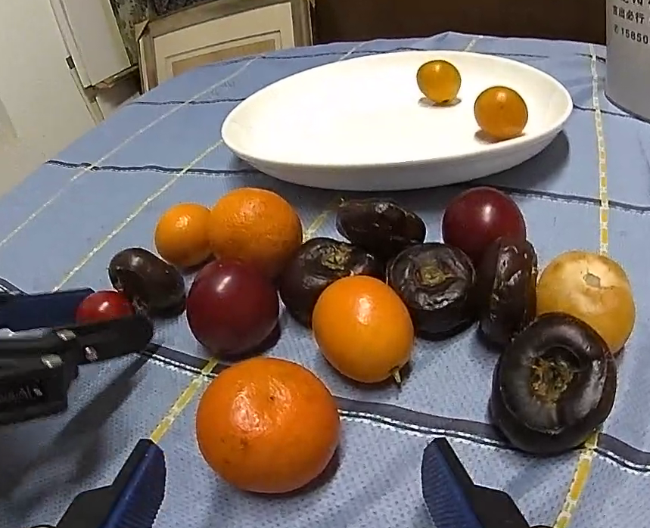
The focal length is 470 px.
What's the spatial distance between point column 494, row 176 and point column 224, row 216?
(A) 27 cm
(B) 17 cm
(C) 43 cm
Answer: (B) 17 cm
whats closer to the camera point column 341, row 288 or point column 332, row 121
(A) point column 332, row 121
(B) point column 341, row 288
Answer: (B) point column 341, row 288
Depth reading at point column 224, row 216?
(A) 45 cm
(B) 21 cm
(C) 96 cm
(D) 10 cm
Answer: (B) 21 cm
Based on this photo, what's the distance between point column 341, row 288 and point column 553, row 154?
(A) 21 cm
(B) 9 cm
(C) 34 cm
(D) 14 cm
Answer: (A) 21 cm
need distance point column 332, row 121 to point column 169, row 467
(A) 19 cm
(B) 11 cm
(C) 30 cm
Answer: (C) 30 cm
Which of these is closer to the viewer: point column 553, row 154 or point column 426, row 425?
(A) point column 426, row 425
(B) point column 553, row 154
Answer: (A) point column 426, row 425
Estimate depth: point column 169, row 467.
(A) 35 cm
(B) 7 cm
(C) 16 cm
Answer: (C) 16 cm
